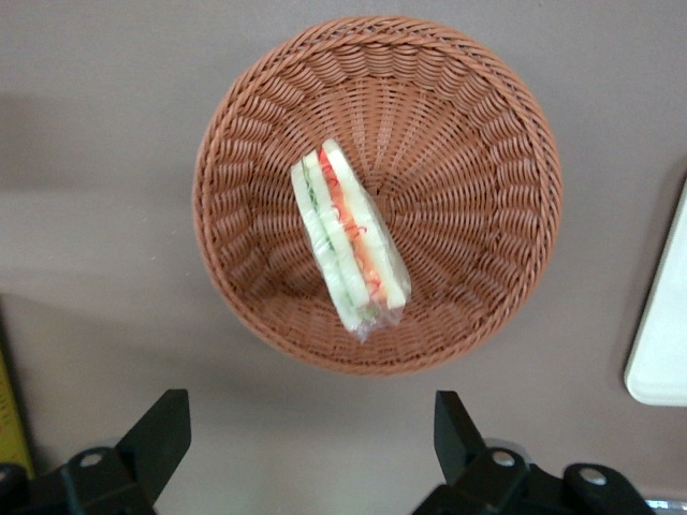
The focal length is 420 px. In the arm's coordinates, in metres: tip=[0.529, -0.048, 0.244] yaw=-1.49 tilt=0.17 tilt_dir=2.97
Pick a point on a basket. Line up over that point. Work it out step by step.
Basket: pixel (472, 141)
Going straight down, the gripper lands at: (336, 273)
Gap right in the picture ≈ 0.111 m
Gap up in the picture ≈ 0.085 m
Picture right, in the arm's axes = (cos(yaw), sin(yaw)) = (cos(-1.49), sin(-1.49)) = (0.081, -0.997)
Picture up, in the arm's axes = (-sin(yaw), cos(yaw)) = (0.997, 0.081)
Move = gap right × picture right + gap up × picture up = 0.111 × (0.081, -0.997) + 0.085 × (0.997, 0.081) = (0.094, -0.104) m
Target = tip + move = (0.529, -0.048) + (0.094, -0.104) = (0.623, -0.152) m
Length of the move = √(0.094² + (-0.104)²) = 0.140 m
Lined up to begin with (within 0.02 m)? 0.140 ≥ 0.02, so no
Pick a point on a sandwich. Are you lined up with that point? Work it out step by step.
Sandwich: pixel (349, 247)
Going straight down, the gripper lands at: (336, 273)
Gap right in the picture ≈ 0.009 m
Gap up in the picture ≈ 0.017 m
Picture right, in the arm's axes = (cos(yaw), sin(yaw)) = (cos(-1.49), sin(-1.49)) = (0.081, -0.997)
Picture up, in the arm's axes = (-sin(yaw), cos(yaw)) = (0.997, 0.081)
Move = gap right × picture right + gap up × picture up = 0.009 × (0.081, -0.997) + 0.017 × (0.997, 0.081) = (0.018, -0.008) m
Target = tip + move = (0.529, -0.048) + (0.018, -0.008) = (0.547, -0.056) m
Length of the move = √(0.018² + (-0.008)²) = 0.01970 m
Lined up (within 0.02 m)? 0.01970 < 0.02, so yes
